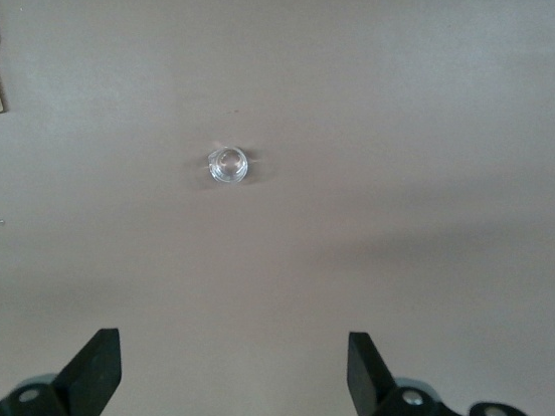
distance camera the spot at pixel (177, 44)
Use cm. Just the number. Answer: 51
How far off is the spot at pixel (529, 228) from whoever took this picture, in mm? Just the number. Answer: 602
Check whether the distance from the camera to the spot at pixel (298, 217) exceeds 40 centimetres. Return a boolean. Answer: True
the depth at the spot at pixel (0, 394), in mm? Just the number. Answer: 610
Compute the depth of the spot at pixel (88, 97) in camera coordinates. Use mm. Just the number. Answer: 522
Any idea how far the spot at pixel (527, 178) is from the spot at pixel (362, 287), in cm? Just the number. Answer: 29
